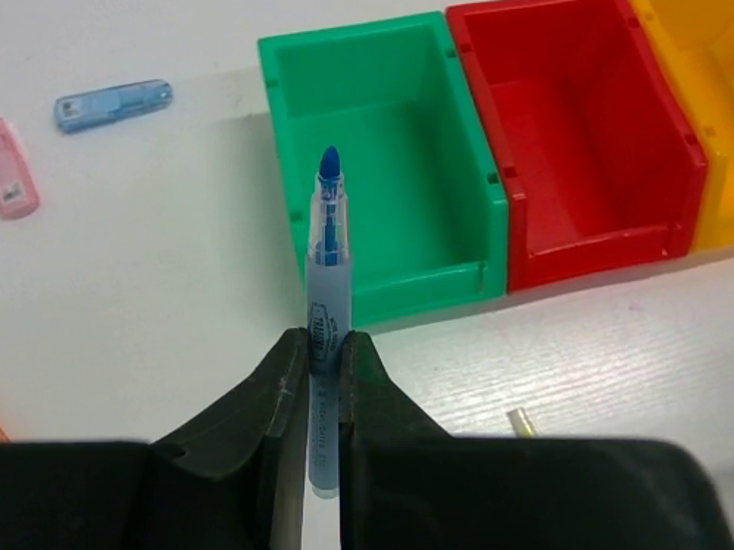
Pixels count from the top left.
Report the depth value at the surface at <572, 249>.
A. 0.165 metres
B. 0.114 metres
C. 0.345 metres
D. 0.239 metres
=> C
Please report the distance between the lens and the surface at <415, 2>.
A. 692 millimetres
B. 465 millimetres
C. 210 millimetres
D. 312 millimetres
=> B
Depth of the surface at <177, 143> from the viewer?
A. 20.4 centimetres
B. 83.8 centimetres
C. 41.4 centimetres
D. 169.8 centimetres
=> C
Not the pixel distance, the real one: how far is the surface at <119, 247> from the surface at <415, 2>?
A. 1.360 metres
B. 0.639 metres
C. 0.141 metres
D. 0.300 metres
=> D
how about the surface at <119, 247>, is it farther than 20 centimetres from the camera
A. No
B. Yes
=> B
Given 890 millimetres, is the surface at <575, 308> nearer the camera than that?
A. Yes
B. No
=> A
